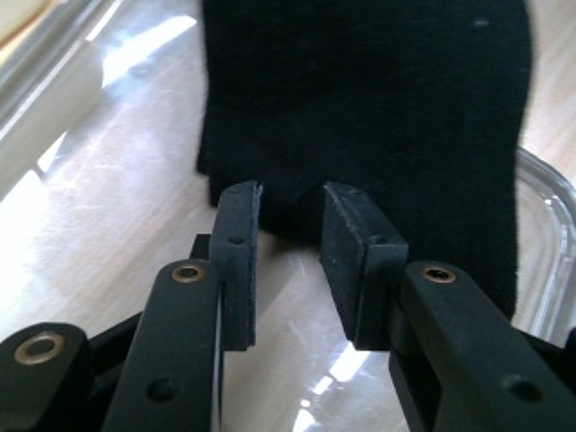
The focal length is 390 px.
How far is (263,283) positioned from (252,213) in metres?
0.045

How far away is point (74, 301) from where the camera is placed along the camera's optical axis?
0.113 meters

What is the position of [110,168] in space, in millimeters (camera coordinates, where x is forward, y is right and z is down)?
(122, -57, -15)

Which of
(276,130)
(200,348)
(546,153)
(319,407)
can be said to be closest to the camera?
(200,348)

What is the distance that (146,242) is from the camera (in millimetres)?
120

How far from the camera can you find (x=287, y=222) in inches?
4.30

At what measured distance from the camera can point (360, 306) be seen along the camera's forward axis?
0.258 feet

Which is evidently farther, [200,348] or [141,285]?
[141,285]

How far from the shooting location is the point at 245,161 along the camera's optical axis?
102mm

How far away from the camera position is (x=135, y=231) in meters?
0.120

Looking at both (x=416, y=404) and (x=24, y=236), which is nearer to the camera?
(x=416, y=404)

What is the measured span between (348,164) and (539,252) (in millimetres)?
95

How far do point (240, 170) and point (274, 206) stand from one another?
1.3 centimetres

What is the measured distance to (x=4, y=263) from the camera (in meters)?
0.110

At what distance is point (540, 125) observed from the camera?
16.3cm

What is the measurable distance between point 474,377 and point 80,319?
10.6 centimetres

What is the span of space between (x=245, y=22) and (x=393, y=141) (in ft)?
0.155

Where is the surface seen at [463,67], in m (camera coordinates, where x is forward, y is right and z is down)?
(0.096, 0.042, -0.036)

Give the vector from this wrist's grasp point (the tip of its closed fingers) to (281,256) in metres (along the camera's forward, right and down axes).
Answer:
(0.016, -0.005, 0.011)

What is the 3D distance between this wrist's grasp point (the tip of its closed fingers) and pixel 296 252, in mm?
20

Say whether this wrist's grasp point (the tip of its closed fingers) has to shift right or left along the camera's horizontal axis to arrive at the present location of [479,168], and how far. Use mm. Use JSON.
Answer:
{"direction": "right", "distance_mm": 46}

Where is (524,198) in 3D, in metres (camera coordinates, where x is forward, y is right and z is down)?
(0.154, 0.090, -0.007)

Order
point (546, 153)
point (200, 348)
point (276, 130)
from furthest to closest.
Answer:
point (546, 153), point (276, 130), point (200, 348)

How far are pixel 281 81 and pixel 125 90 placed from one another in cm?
6.2

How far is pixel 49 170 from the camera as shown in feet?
0.387

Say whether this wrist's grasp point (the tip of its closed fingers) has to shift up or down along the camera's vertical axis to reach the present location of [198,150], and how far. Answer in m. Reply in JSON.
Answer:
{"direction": "up", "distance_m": 0.024}

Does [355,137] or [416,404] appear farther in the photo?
[355,137]
